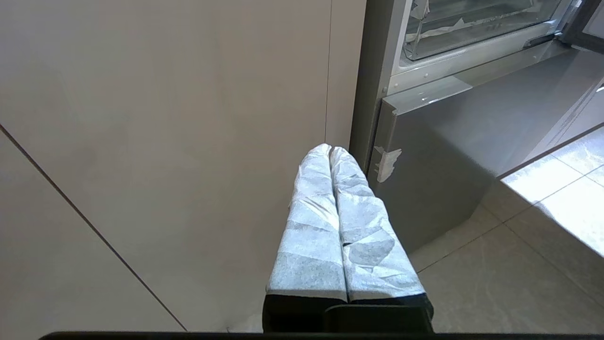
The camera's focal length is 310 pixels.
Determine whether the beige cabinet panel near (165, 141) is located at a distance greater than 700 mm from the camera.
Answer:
No
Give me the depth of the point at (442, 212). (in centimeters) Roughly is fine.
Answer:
Roughly 100 cm from the viewpoint.
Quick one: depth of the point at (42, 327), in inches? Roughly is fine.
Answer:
Somewhere near 20 in.
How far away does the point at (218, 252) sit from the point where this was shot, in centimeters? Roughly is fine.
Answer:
Roughly 66 cm from the viewpoint.
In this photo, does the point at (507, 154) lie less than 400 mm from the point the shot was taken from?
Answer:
No
